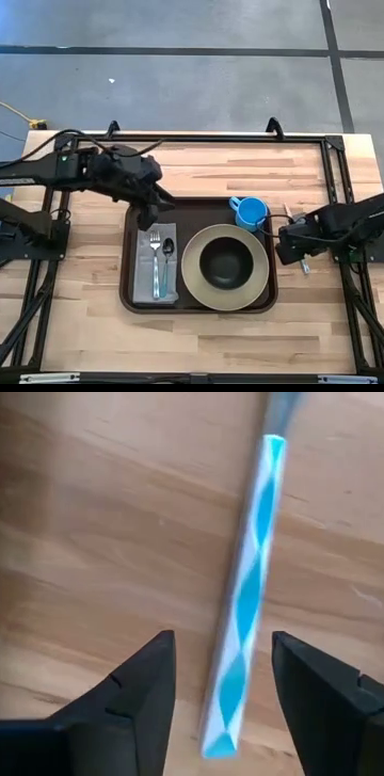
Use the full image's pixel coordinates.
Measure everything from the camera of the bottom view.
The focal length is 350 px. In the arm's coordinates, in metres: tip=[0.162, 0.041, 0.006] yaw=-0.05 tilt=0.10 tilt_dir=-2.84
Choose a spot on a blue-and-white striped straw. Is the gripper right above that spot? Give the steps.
Blue-and-white striped straw: pixel (245, 584)
Going straight down, the gripper lands at: (229, 609)
Error right in the picture ≈ 0.005 m
Error up in the picture ≈ 0.010 m
Picture right, in the arm's axes = (cos(yaw), sin(yaw)) = (cos(-0.05), sin(-0.05)) = (0.999, -0.050)
Picture up, in the arm's axes = (-sin(yaw), cos(yaw)) = (0.050, 0.999)
Move = error right × picture right + error up × picture up = 0.005 × (0.999, -0.050) + 0.010 × (0.050, 0.999) = (0.005, 0.010) m
New position = tip + move = (0.162, 0.041) + (0.005, 0.010) = (0.167, 0.051) m
Distance to move = √(0.005² + 0.010²) = 0.011 m
Lined up (within 0.02 m)? 0.011 < 0.02, so yes
